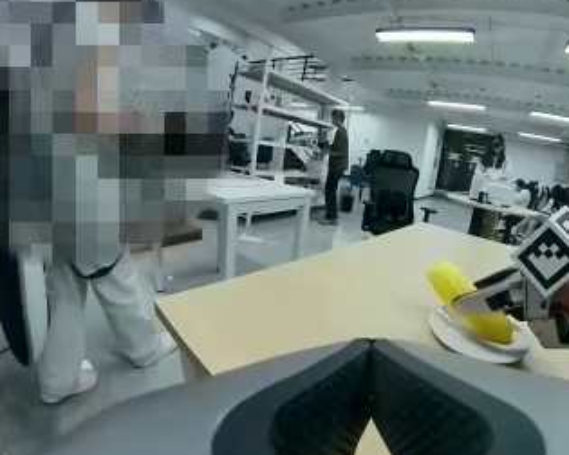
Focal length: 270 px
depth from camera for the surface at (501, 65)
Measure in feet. 9.3
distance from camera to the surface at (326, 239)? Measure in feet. 10.5
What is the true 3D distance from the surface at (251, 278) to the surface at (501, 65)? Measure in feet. 15.5
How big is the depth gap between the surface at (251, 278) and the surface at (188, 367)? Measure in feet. 0.5
